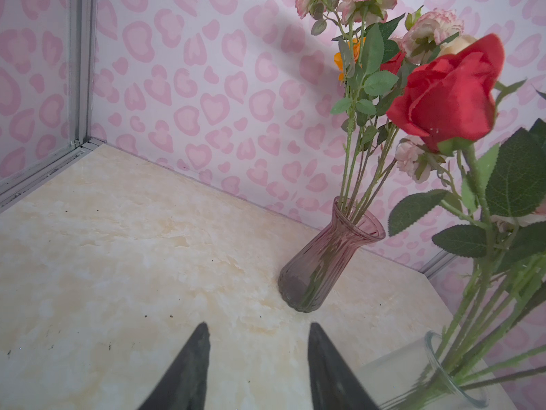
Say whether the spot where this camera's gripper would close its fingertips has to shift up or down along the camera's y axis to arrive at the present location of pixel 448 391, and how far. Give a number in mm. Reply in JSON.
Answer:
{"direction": "down", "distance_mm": 119}

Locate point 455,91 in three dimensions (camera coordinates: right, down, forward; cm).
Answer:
(10.5, -6.1, 14.1)

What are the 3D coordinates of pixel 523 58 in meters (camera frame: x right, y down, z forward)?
(0.570, -0.312, 0.568)

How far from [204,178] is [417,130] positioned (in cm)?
58.3

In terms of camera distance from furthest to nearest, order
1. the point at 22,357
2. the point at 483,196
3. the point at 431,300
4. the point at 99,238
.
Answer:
1. the point at 431,300
2. the point at 99,238
3. the point at 22,357
4. the point at 483,196

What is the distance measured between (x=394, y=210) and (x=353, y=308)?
454 mm

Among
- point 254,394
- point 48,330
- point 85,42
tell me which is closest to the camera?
point 48,330

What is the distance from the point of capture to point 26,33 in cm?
35.8

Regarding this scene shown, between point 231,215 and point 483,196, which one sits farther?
point 231,215

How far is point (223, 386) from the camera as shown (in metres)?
0.309

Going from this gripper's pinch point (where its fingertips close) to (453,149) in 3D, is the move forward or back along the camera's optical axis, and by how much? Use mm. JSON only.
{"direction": "forward", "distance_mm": 68}

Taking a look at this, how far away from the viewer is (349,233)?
1.225 ft

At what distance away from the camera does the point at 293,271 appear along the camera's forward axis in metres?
0.459

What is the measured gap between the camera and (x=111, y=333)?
0.287 metres

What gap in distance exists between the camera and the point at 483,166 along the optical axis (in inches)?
7.10

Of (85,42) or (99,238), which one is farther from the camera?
(85,42)

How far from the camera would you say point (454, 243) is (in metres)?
0.227

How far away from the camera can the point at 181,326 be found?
0.338m

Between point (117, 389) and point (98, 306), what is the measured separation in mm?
105

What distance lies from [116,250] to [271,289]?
0.963 ft

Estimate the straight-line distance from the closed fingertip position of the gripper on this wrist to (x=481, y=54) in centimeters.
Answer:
19.2

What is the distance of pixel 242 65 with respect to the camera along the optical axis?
1.725ft

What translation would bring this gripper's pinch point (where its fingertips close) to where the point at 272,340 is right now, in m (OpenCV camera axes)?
(0.005, 0.166, 0.301)

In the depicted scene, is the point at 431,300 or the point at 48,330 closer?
the point at 48,330

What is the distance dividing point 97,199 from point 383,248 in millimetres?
860

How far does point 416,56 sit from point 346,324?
1.607 feet

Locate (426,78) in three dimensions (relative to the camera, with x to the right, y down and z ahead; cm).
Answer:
(9.5, -7.3, 15.0)
